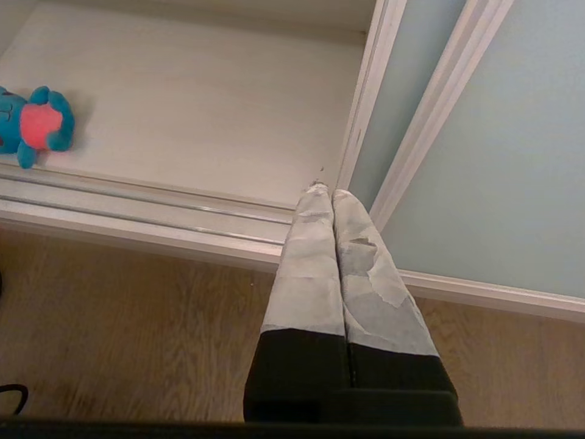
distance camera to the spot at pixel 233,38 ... 87.5cm
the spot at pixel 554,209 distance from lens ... 44.0cm
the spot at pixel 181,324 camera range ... 68.3cm
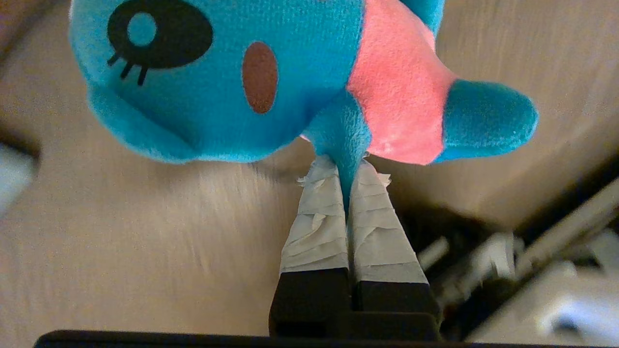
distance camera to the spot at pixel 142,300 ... 54.1cm
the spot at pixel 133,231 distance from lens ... 47.9cm
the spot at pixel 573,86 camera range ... 101.8cm
